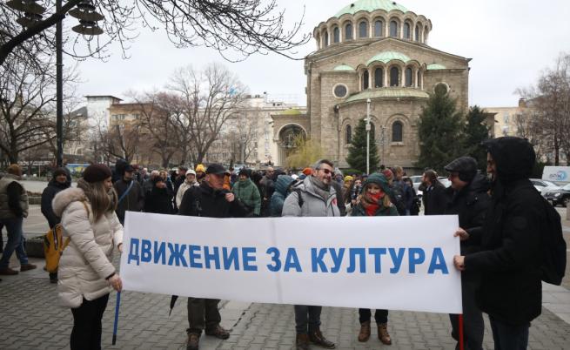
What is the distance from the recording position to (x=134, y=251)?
418cm

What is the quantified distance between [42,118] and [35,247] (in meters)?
14.2

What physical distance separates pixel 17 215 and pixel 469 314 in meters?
7.12

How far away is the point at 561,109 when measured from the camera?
39.3 m

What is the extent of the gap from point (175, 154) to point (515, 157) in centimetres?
6460

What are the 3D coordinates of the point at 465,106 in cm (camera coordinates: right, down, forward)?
(2179, -826, 5119)

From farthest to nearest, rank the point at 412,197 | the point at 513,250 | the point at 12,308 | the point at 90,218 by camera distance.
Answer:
the point at 412,197, the point at 12,308, the point at 90,218, the point at 513,250

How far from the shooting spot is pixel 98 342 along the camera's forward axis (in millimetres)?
3648

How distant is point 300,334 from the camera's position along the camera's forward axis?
4414 millimetres

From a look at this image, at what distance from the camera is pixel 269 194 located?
1221 cm

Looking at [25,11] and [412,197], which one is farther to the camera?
[412,197]

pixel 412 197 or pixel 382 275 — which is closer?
pixel 382 275

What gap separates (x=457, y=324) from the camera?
13.2 feet

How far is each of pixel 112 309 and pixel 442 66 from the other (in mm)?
53359

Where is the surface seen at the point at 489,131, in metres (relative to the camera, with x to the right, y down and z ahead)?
(25.83, -5.44, 53.44)

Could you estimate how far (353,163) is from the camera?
44375 millimetres

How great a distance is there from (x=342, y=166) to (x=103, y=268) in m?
47.1

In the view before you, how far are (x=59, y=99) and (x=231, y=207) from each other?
769 centimetres

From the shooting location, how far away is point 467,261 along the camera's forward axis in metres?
3.02

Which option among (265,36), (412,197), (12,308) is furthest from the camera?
(412,197)

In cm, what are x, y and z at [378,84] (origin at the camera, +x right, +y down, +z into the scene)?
(1116, -1079, 5022)

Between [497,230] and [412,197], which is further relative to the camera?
[412,197]

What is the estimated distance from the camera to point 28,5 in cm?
756
